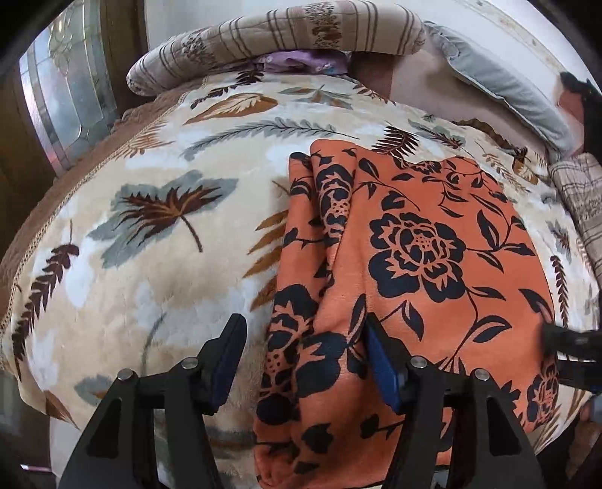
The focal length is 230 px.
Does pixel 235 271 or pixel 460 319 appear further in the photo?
pixel 235 271

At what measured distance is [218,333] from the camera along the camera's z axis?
0.133 meters

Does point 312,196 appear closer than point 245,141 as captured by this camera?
Yes

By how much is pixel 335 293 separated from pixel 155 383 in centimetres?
8.5

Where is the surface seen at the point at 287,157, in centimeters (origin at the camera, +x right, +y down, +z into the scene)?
(-1.5, -11.7, 25.2)

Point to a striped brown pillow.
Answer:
[271, 41]

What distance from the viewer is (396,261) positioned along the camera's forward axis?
0.120 m

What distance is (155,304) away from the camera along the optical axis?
0.139 meters

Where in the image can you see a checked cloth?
(583, 196)

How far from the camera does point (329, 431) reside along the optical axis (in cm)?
7.0

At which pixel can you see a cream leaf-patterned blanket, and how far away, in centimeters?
(151, 263), 15.5 centimeters

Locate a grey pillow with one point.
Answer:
(508, 90)

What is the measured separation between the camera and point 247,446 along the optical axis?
0.319 feet

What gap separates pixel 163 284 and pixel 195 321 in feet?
0.131

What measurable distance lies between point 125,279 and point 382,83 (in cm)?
64.9

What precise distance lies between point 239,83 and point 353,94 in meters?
0.266

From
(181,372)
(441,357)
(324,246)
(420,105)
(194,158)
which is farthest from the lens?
(420,105)

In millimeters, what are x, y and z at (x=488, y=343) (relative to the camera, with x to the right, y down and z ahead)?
(110, 50, 95)

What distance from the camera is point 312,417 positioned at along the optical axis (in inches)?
2.86

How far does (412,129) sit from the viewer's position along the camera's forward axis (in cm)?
36.3

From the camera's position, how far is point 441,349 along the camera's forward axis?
0.316 feet
